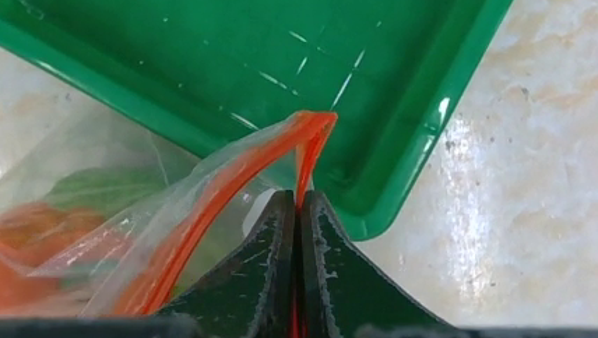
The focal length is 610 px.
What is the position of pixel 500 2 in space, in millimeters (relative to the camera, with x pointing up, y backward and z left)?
(76, -265, -92)

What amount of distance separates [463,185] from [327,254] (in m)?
0.25

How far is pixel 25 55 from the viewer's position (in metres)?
0.27

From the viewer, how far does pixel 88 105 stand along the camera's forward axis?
13.05 inches

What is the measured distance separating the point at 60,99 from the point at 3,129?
0.115 feet

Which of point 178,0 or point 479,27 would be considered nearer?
point 479,27

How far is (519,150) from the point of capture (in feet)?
1.09

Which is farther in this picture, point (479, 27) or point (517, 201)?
point (517, 201)

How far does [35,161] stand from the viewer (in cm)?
33.3

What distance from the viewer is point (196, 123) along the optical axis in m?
0.28

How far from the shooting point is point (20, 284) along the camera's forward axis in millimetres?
183

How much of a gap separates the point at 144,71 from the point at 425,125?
0.512 ft

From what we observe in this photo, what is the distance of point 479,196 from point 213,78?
0.526 ft

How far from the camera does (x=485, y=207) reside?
1.098 ft

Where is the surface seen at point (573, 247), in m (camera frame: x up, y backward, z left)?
(-0.044, -0.336, -0.153)

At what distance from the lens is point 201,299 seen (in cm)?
8.3

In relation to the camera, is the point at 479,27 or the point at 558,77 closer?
the point at 479,27
